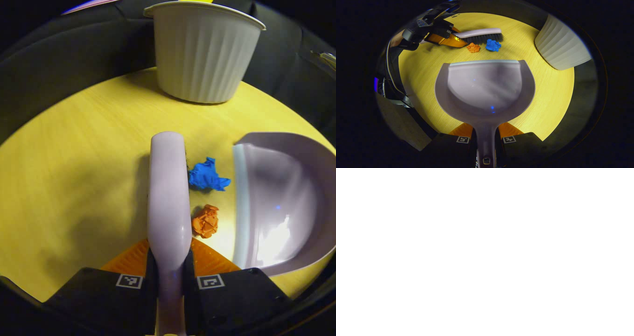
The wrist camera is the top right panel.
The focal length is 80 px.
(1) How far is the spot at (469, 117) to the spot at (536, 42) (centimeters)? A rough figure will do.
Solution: They're about 34 cm apart.
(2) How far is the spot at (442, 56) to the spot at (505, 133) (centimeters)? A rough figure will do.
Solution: They're about 29 cm apart.
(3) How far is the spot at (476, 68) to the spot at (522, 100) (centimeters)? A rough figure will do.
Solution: They're about 13 cm apart.
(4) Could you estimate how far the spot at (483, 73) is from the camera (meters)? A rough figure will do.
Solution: Approximately 0.17 m.
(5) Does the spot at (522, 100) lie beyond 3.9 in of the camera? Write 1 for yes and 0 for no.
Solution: 1
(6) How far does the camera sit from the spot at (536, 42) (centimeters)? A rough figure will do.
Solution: Its depth is about 18 cm.
